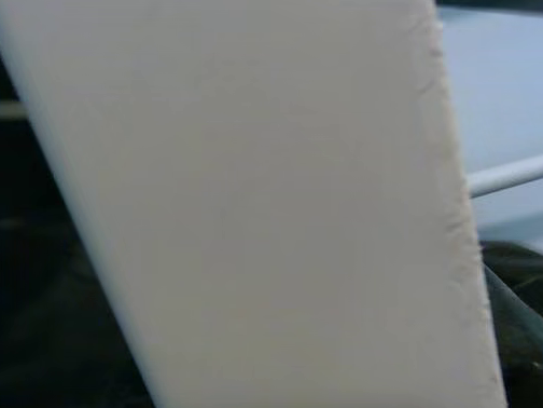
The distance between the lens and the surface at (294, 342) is 6 centimeters.
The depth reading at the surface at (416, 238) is 5 centimeters.
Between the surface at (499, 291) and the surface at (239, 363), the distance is 4 centimeters.
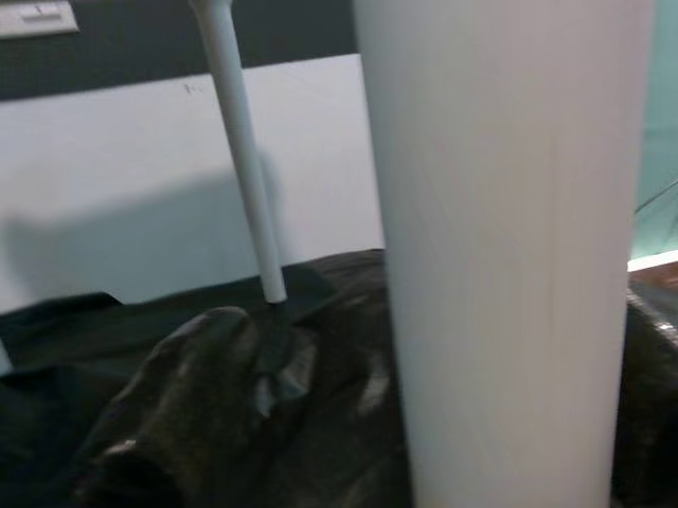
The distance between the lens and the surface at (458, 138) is 5 centimeters.
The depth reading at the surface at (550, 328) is 6 centimeters.
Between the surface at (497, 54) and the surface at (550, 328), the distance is 4 centimeters.
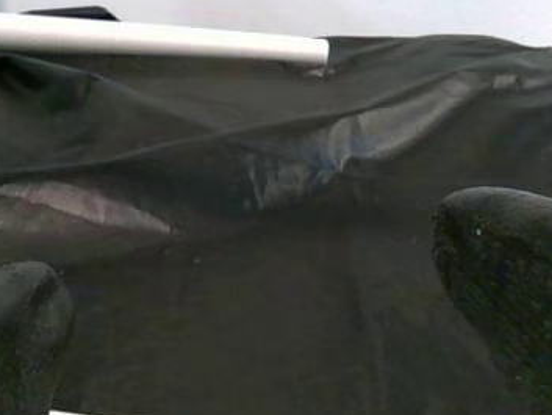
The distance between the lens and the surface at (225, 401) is 20 centimeters.
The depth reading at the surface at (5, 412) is 7 centimeters.
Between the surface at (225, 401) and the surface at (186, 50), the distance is 35 centimeters.
